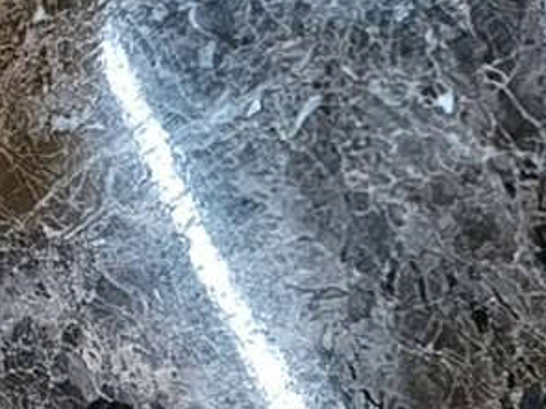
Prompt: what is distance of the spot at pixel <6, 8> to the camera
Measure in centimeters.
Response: 18.7 centimeters or so.

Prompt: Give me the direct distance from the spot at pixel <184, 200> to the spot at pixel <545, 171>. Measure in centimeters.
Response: My estimate is 8.4 centimeters.

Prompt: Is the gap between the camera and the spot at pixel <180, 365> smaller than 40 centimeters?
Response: Yes

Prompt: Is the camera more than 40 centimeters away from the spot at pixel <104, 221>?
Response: No

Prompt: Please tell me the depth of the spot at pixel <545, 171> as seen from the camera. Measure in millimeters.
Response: About 118 millimeters from the camera.

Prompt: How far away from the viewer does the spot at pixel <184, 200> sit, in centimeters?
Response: The camera is 15.4 centimeters from the spot at pixel <184, 200>.

